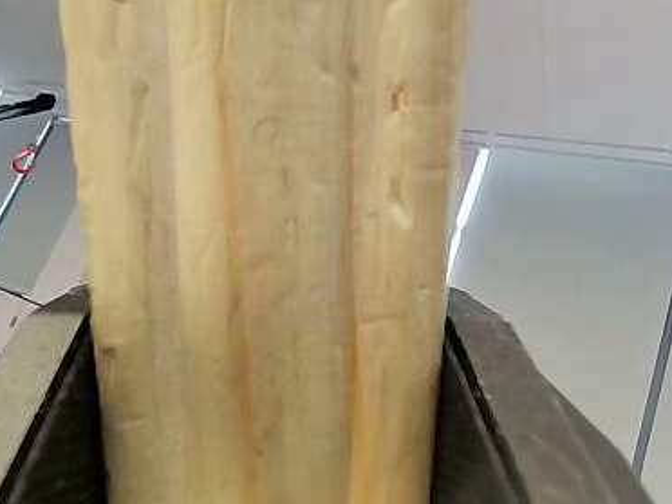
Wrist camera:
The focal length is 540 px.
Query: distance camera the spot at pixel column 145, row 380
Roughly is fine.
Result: 67 millimetres
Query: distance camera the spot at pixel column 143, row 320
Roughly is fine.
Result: 65 millimetres
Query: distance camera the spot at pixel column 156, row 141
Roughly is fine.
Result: 62 millimetres
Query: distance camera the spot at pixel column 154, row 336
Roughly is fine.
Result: 66 millimetres
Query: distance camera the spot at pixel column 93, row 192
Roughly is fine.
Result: 64 millimetres
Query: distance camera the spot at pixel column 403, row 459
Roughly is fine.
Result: 72 millimetres
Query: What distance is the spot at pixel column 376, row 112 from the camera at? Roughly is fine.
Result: 63 millimetres
